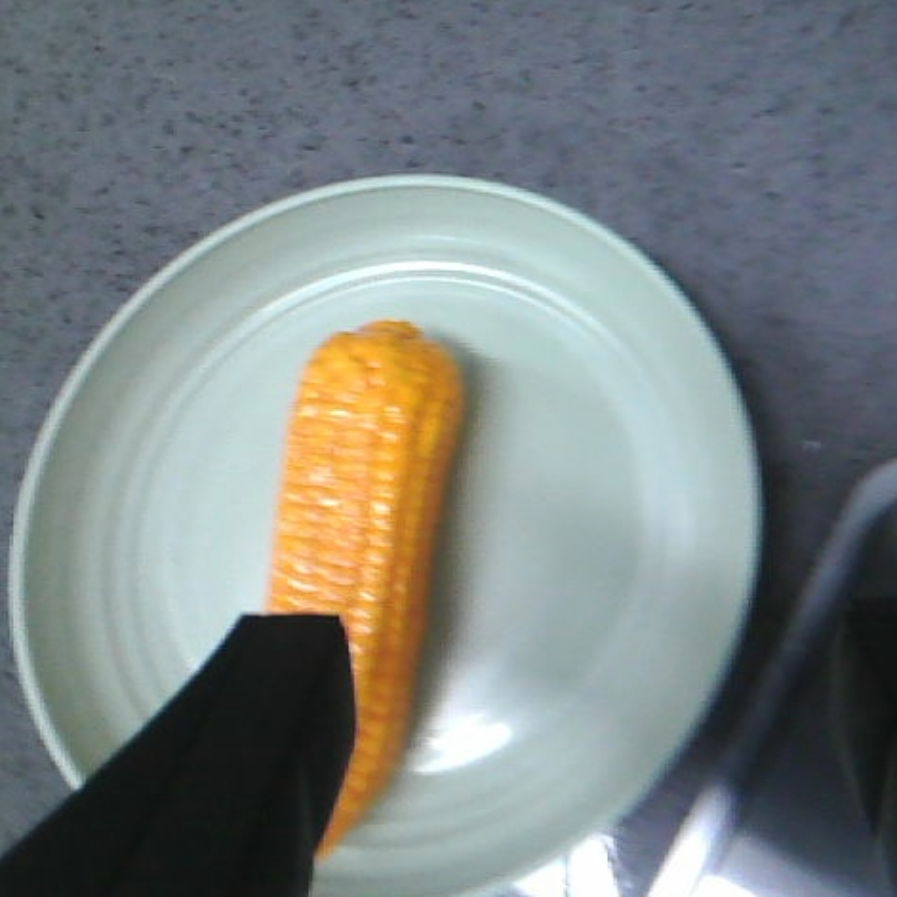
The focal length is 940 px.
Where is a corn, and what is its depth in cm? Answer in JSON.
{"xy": [379, 395], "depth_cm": 23.3}
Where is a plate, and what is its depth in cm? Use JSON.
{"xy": [600, 538], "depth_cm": 25.9}
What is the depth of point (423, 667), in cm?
25.7
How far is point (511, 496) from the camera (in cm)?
26.5
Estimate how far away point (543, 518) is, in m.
0.263
